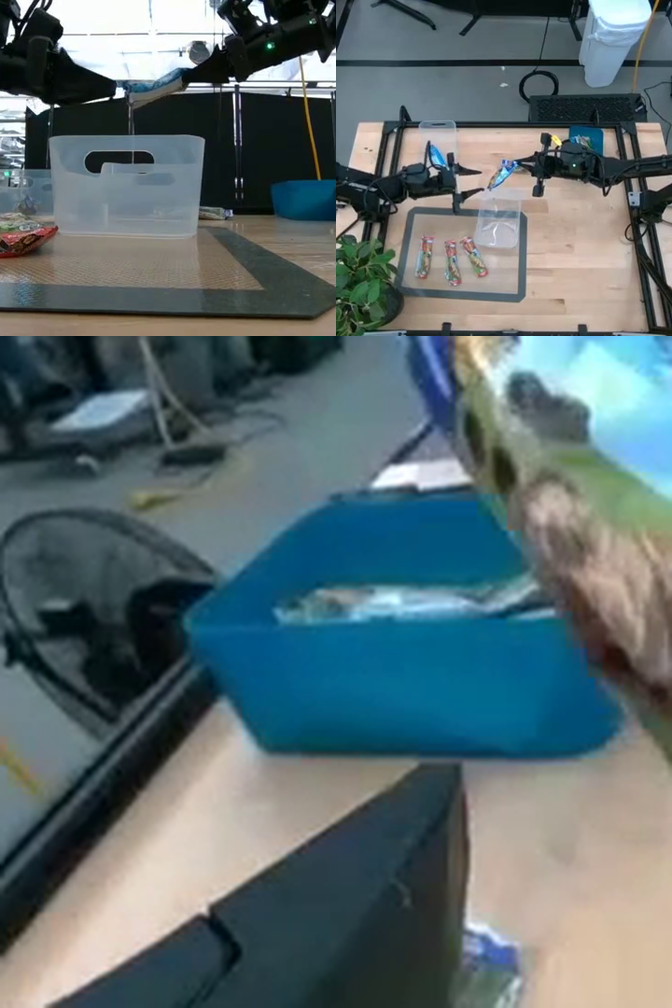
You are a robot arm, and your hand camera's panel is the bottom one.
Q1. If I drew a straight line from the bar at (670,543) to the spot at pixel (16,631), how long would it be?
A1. Around 209.9cm.

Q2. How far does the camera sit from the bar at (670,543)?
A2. Around 11.9cm.

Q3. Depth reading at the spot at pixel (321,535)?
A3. Around 59.7cm.

